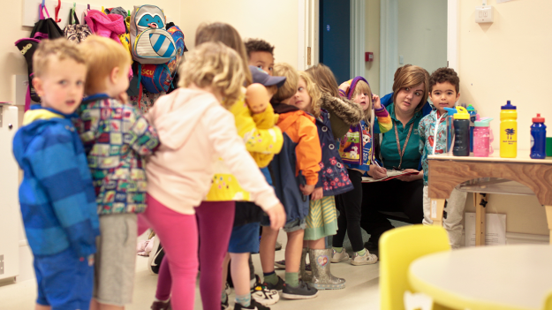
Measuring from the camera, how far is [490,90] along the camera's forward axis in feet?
9.26

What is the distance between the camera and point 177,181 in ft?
5.20

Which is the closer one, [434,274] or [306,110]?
[434,274]

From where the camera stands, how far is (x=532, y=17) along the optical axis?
2694 millimetres

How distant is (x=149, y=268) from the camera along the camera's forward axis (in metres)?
2.79

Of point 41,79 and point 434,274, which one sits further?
point 41,79

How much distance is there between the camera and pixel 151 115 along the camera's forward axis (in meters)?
1.69

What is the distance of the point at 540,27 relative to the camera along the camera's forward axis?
2.68 metres

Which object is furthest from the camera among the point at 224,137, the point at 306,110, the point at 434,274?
the point at 306,110

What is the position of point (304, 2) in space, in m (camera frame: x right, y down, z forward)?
(0.19, -1.02, 3.48)

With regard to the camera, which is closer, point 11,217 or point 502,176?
point 502,176

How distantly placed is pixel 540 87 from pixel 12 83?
288 centimetres

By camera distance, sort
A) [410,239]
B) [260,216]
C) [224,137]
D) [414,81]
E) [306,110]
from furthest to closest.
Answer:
[414,81] → [306,110] → [260,216] → [224,137] → [410,239]

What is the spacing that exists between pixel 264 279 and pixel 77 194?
1.29 meters

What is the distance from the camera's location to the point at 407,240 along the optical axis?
128cm

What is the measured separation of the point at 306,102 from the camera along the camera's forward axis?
95.9 inches

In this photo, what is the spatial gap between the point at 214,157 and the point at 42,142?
0.50 meters

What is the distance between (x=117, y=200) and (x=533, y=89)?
2.20 metres

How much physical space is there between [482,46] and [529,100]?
378mm

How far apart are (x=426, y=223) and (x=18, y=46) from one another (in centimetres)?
247

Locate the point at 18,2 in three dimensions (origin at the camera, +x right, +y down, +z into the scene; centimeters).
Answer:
(-150, -89, 299)

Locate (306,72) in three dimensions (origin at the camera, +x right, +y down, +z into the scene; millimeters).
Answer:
(146, -401, 2543)

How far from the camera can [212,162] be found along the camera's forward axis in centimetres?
165
